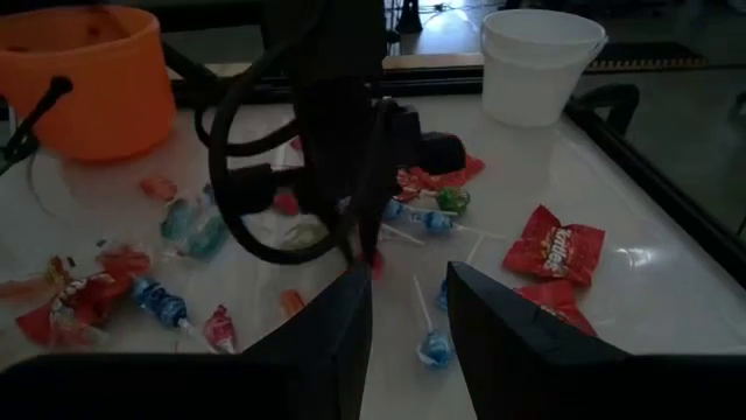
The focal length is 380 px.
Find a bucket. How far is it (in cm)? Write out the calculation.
Pixel: (542, 44)
Edges: (484, 68), (584, 68)
Size in pixels = 584 − 484 = 100 px
Real size ≈ 12.1 cm
Distance from the camera = focal length × real size / size in pixels = 380 × 12.1 / 100 = 46.0 cm
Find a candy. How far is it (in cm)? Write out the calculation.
Pixel: (218, 331)
Edges: (203, 330), (233, 328)
Size in pixels = √((233 − 203)² + (330 − 328)²) = 30 px
Real size ≈ 2.1 cm
Distance from the camera = focal length × real size / size in pixels = 380 × 2.1 / 30 = 26.6 cm
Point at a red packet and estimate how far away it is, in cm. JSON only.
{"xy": [555, 252], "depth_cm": 33.0}
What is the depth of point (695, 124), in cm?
216.9
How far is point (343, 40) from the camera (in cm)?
19.2
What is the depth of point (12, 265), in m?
0.334
